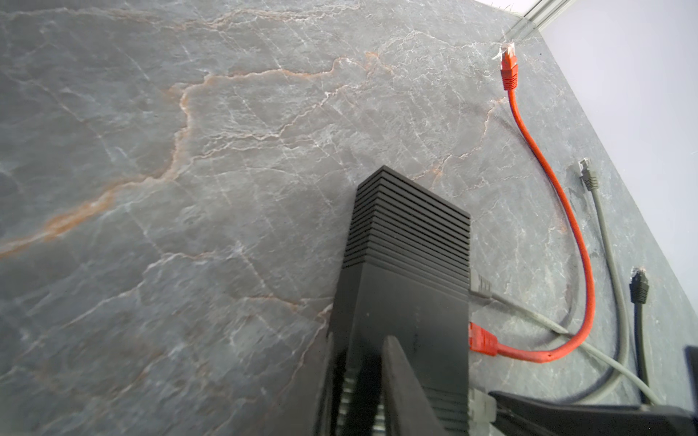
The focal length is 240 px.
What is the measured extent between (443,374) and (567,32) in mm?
681

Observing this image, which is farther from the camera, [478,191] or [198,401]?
[478,191]

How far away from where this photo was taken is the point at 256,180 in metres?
0.122

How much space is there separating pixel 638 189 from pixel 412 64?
51.0cm

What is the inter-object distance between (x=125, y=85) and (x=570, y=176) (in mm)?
435

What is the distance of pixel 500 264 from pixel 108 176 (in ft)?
0.783

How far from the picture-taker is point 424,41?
244 millimetres

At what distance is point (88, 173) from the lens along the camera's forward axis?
9.3 centimetres

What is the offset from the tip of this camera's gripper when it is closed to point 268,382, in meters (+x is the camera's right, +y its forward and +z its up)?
(-0.034, 0.005, -0.013)

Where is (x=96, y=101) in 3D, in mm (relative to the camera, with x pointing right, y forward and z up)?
(-106, 101, 43)

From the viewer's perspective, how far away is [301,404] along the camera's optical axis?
10.2 cm

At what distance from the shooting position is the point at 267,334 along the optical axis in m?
0.104

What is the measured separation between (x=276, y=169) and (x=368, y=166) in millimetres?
59

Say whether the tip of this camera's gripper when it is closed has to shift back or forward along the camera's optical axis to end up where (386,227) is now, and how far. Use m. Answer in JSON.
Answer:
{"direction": "forward", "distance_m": 0.020}

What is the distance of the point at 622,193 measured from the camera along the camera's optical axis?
406 millimetres

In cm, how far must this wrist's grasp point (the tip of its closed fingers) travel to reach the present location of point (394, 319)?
2.2

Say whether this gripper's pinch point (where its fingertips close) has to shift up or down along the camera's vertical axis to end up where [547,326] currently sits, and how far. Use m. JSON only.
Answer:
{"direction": "down", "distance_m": 0.034}

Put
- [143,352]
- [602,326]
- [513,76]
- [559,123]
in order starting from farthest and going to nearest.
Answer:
[559,123], [513,76], [602,326], [143,352]

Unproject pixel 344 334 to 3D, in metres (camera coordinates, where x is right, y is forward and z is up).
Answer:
(-0.003, 0.094, -0.043)

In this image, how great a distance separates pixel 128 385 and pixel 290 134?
0.119m

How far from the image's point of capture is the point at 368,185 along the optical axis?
133 mm

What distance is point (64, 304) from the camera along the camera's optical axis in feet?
0.263

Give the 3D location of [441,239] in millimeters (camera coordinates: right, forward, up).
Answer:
(46, 126, -12)

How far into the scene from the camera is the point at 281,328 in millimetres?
107

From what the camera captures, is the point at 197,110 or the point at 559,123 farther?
the point at 559,123

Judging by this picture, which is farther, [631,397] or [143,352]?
[631,397]

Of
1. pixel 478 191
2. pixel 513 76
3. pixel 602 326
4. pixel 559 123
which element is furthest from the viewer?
pixel 559 123
